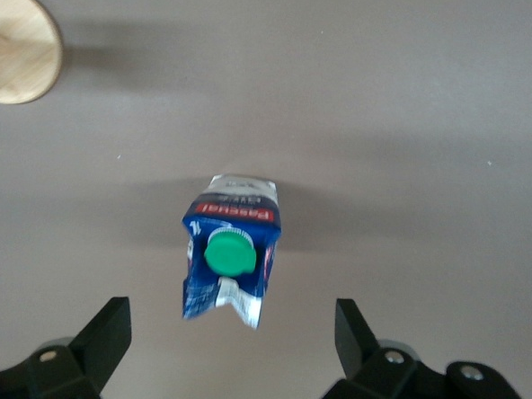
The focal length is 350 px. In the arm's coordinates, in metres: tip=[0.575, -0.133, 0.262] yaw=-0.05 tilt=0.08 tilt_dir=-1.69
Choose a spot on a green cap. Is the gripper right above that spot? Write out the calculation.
Green cap: pixel (230, 252)
Spot straight below the gripper: (239, 264)
Error right in the picture ~ -0.005 m
Error up in the picture ~ 0.009 m
Picture right, in the arm's axes = (cos(yaw), sin(yaw)) = (cos(-0.05), sin(-0.05)) = (0.999, -0.050)
Picture up, in the arm's axes = (-sin(yaw), cos(yaw)) = (0.050, 0.999)
Move = error right * picture right + error up * picture up = -0.005 * (0.999, -0.050) + 0.009 * (0.050, 0.999) = (-0.005, 0.009) m
Goal = tip + move = (0.575, -0.133) + (-0.005, 0.009) = (0.570, -0.124) m
Length of the move = sqrt((-0.005)**2 + 0.009**2) = 0.010 m
Lined up (within 0.02 m)? 0.010 < 0.02, so yes
